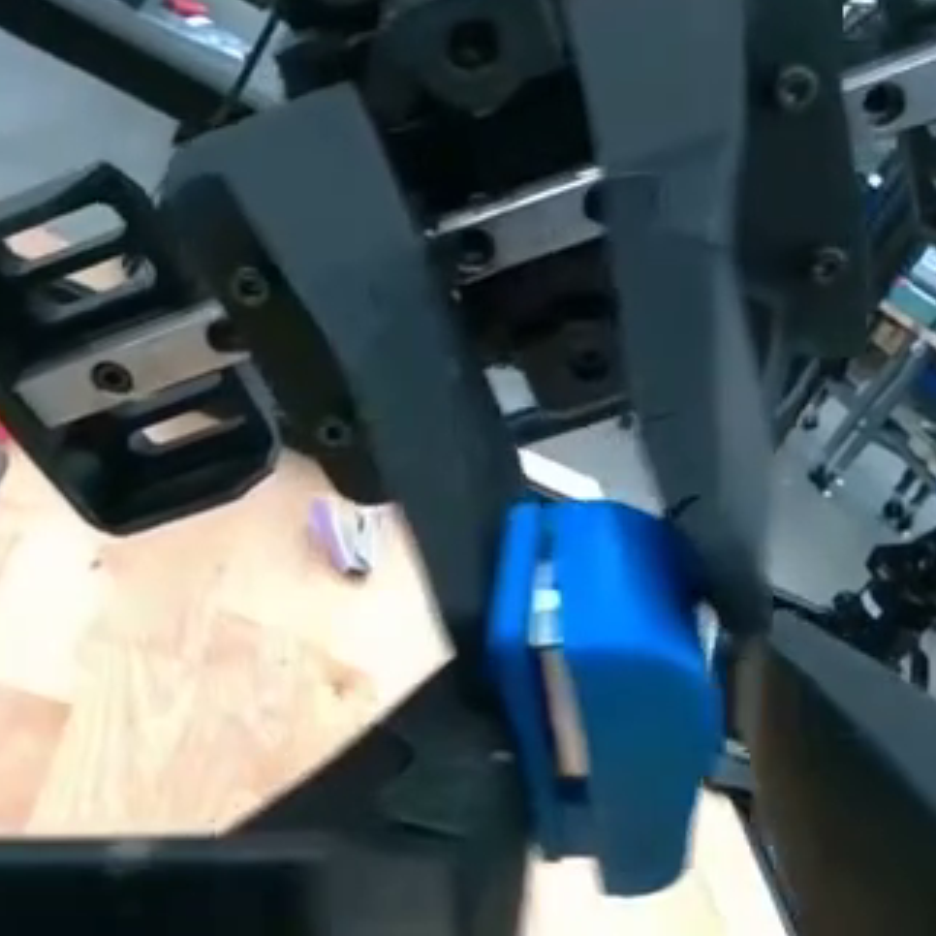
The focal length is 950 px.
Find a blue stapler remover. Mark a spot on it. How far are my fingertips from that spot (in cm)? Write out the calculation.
Where the fingertips would meet: pixel (635, 637), depth ≈ 11.0 cm
Blue stapler remover: pixel (594, 640), depth ≈ 7.0 cm
Ahead = object depth − fingertip depth = 7.0 − 11.0 = -4.0 cm
Right of the fingertips ≈ -0.7 cm
Down from the fingertips ≈ -0.6 cm
Straight-line distance = √(ahead² + right² + down²) = √((-4.0)² + (-0.7)² + (-0.6)²) = 4.1 cm
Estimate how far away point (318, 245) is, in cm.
11.2
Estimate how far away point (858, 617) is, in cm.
86.1
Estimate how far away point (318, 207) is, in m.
0.11
